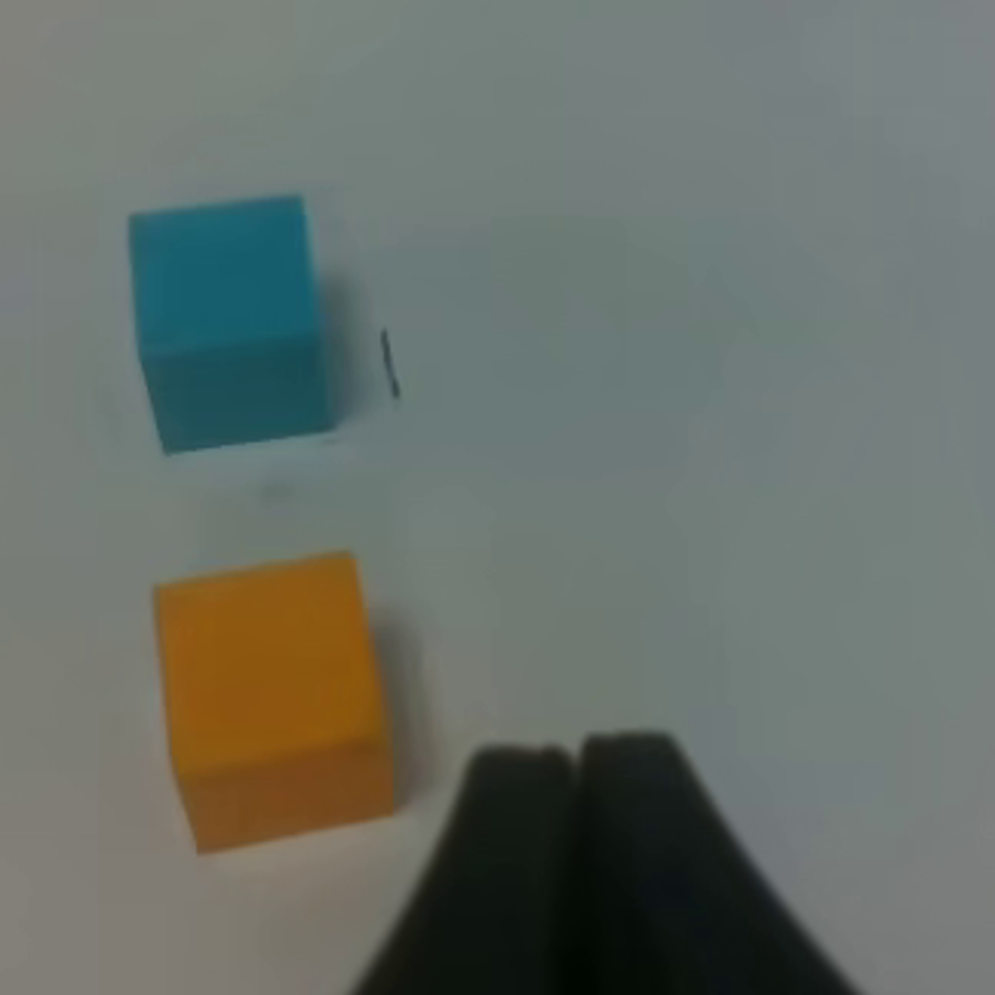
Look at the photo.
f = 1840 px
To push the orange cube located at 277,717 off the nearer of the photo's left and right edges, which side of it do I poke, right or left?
Right
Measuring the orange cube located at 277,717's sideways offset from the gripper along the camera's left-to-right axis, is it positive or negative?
Negative
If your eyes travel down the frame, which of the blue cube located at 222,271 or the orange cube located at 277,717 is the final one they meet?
The orange cube
